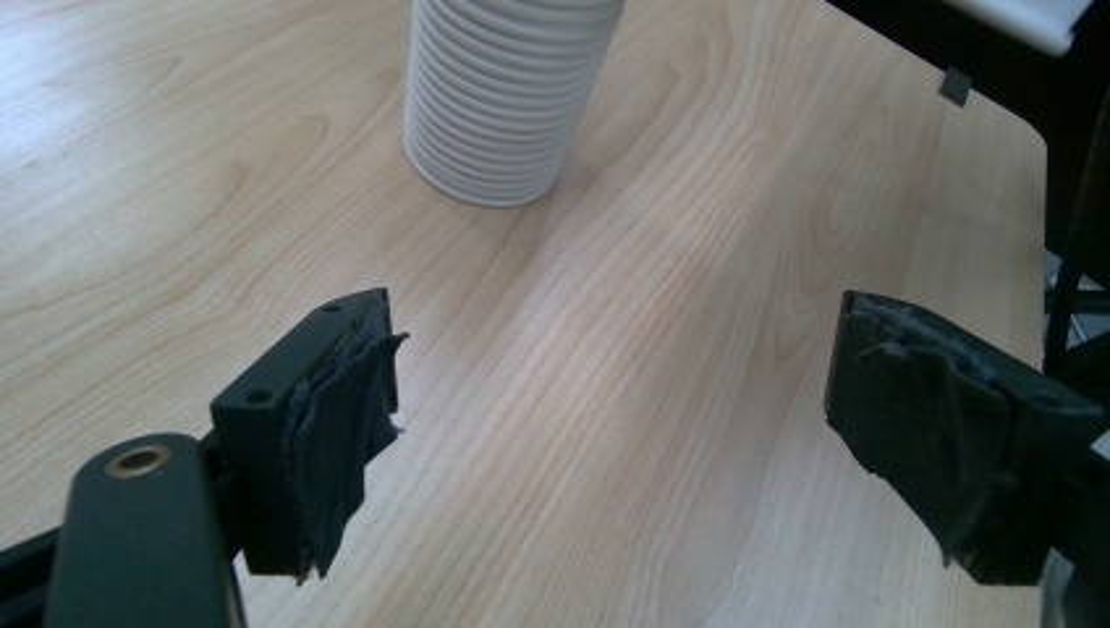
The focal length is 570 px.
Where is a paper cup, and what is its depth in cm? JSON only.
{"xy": [506, 56], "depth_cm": 18.7}
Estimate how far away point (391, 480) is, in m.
0.18
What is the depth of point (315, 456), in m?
0.08
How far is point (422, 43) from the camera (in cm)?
20.1
